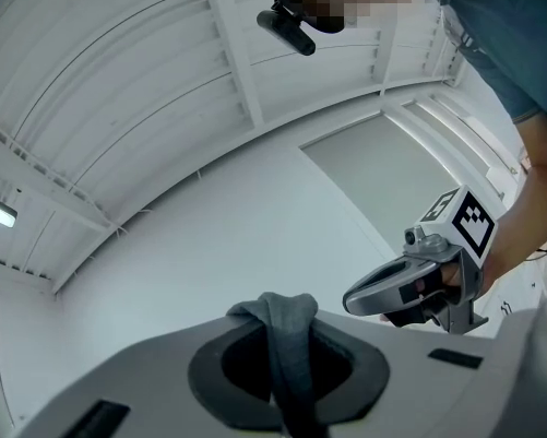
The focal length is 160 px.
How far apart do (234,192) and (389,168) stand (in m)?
1.472

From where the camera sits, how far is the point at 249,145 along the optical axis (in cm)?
151.1

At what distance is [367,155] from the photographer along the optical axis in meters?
1.460

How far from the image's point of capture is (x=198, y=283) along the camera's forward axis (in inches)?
42.09

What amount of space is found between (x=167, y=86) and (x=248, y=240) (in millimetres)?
1265

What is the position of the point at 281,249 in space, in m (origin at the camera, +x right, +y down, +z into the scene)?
(0.050, 0.202, 1.069)

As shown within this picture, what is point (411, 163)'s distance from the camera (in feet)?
4.504

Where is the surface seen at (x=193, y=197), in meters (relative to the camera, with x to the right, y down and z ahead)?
(-0.705, -0.195, 1.372)

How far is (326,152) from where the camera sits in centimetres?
153.0

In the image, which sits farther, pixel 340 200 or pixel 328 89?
pixel 328 89

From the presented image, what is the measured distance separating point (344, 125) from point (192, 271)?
6.817 feet

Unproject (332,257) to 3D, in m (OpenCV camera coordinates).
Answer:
(0.374, 0.243, 0.994)

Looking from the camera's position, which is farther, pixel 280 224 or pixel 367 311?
pixel 280 224

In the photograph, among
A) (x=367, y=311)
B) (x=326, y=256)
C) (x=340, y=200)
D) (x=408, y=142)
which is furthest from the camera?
(x=408, y=142)

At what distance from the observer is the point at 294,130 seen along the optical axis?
151.4cm

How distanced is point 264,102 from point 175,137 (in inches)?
33.52

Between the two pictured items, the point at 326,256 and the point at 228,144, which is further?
the point at 228,144

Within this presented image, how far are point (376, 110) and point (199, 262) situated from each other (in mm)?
2576

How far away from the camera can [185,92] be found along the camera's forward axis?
968 mm

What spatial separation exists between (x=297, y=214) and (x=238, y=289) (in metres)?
0.649

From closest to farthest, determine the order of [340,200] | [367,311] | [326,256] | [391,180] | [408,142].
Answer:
[367,311]
[326,256]
[340,200]
[391,180]
[408,142]

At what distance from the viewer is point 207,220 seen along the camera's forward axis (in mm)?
1255

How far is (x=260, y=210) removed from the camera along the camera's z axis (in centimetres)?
121.1
